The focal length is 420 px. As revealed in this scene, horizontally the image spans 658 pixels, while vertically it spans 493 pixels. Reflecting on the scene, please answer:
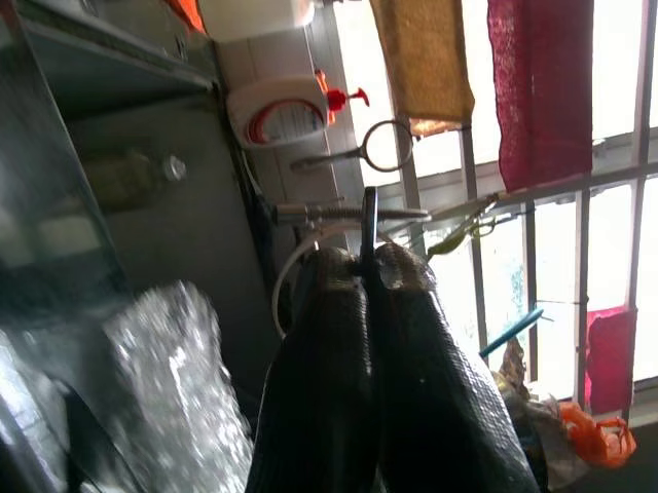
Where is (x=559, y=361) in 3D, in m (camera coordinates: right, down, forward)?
(0.464, 0.233, 0.842)

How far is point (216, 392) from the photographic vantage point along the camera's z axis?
15.0cm

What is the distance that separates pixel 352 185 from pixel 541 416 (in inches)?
18.96

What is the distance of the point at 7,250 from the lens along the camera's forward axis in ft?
0.30

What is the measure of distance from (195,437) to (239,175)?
0.47 metres

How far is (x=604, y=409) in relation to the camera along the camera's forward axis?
86.7 centimetres

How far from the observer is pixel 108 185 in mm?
480

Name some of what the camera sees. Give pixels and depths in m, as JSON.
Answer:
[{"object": "thin metal rod", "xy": [369, 220], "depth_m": 0.100}]

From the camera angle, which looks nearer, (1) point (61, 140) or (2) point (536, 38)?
(1) point (61, 140)

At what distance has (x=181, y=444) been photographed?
0.13 metres

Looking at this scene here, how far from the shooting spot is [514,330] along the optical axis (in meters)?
0.68

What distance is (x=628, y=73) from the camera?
69.8 centimetres

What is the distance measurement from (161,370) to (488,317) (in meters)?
0.75

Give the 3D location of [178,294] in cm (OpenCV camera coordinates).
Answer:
(-6.2, 1.9, 16.4)

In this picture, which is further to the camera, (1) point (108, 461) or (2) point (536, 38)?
(2) point (536, 38)

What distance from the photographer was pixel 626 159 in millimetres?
731

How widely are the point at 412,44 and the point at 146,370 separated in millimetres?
602

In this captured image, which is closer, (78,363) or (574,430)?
(78,363)
